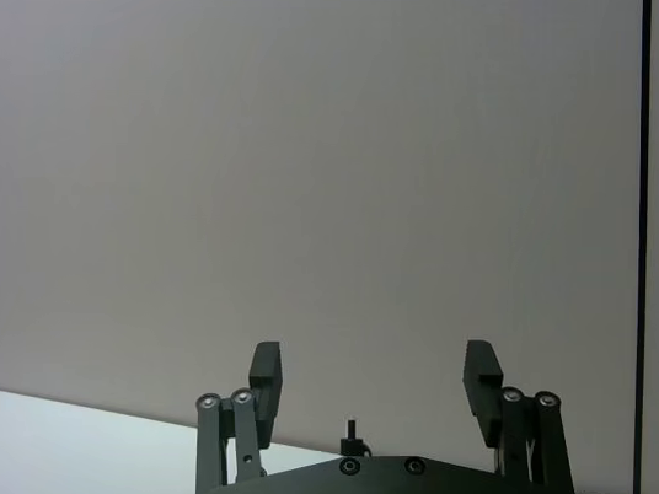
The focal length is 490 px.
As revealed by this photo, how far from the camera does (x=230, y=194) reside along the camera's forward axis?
1.314 feet

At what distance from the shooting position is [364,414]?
407 mm

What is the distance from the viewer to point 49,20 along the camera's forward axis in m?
0.429

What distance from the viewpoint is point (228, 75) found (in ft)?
1.214

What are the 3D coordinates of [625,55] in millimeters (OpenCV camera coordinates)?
(164, -106, 262)

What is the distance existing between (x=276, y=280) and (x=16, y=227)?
0.327 metres

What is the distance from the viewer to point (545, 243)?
1.007 feet

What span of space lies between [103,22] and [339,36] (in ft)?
0.704

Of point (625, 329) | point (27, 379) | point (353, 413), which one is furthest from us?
point (27, 379)

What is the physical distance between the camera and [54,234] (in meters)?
0.509

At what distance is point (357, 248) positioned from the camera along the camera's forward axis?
36.6 cm

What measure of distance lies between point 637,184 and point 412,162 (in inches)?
5.36

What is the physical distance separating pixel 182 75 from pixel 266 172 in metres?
0.104

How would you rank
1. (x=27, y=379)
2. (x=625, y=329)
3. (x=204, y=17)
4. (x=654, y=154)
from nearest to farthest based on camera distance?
(x=654, y=154)
(x=625, y=329)
(x=204, y=17)
(x=27, y=379)

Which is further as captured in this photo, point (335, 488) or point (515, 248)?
point (515, 248)

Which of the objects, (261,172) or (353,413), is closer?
(261,172)

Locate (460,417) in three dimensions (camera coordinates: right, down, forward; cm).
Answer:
(10.2, 13.2, 36.9)

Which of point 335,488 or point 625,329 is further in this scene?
point 625,329

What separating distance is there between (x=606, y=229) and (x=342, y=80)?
19.6 cm

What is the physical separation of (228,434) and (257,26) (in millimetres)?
299

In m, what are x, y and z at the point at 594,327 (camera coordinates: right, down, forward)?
(0.173, 0.053, 0.308)

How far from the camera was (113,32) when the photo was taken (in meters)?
0.404

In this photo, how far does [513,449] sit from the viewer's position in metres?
0.131
